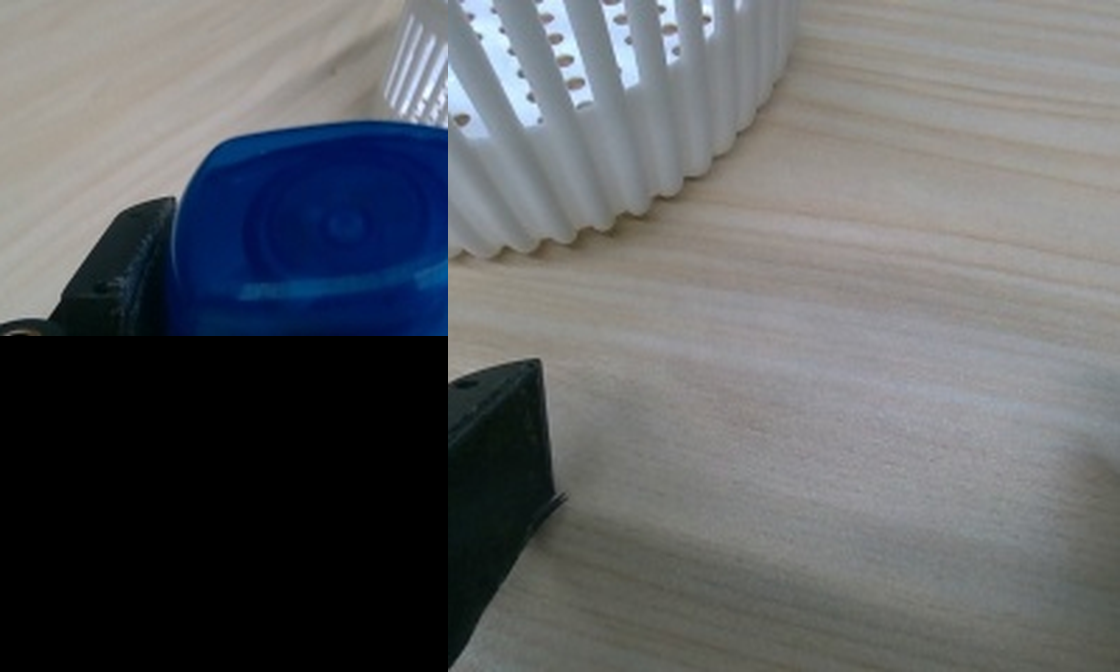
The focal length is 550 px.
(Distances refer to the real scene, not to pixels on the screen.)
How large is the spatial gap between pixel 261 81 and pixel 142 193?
114 millimetres

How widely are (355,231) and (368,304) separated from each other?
0.012 m

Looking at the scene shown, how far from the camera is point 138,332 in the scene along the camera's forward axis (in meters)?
0.075

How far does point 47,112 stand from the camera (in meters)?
0.308

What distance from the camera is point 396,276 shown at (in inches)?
2.72

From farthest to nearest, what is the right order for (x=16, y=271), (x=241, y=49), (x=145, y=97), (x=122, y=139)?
1. (x=241, y=49)
2. (x=145, y=97)
3. (x=122, y=139)
4. (x=16, y=271)

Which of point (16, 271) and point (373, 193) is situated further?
point (16, 271)

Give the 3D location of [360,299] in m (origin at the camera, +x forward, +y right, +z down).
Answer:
(0.068, 0.018, 0.017)

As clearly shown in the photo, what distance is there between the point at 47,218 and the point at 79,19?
0.161m

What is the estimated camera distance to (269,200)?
8.3 cm

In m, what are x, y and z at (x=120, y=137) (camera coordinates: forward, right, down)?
(0.300, -0.055, -0.016)

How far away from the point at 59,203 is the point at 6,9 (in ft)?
0.544

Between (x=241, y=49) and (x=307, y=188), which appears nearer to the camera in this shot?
(x=307, y=188)

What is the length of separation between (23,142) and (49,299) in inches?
3.71

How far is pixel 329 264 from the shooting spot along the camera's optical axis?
73mm

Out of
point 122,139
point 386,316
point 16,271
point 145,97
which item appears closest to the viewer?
point 386,316

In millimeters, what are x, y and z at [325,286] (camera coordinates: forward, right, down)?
(70, 13, 15)

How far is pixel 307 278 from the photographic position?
0.071m

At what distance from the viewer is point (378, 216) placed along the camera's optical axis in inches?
3.06

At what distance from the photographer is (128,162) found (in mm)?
288

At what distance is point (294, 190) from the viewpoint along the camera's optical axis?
0.084m

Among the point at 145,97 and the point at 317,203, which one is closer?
the point at 317,203
